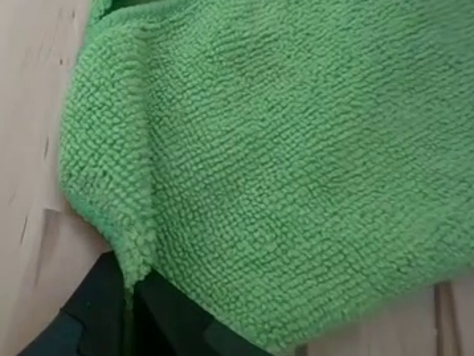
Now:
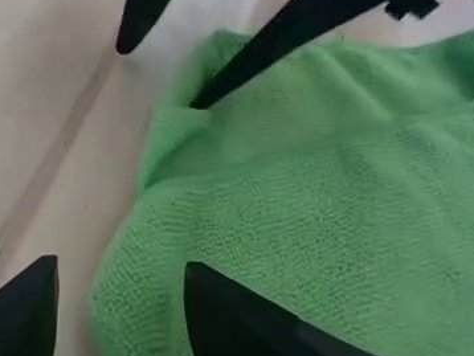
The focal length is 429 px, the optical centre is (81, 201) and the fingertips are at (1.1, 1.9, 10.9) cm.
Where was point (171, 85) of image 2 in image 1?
out of view
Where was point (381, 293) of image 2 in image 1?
[363, 98]
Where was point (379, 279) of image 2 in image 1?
[360, 84]
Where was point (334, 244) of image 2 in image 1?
[307, 56]
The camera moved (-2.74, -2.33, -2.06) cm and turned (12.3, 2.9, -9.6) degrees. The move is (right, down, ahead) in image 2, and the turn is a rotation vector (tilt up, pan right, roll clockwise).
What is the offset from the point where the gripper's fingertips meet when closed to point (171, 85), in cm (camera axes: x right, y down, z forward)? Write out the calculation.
Same point in image 1: out of view, so can't triangulate
Depth by eye: about 17.0 cm
Right of the camera = (x - centre x) * depth / focal length = (171 - 81) * 17.0 / 429 = 3.6 cm
Down from the camera = (y - centre y) * depth / focal length = (85 - 201) * 17.0 / 429 = -4.6 cm
Offset = (right, down, depth) - fingertips = (3.6, -4.6, 17.0) - (1.1, 1.9, 10.9) = (2.5, -6.5, 6.1) cm
Would closing now pinch that exact spot? no
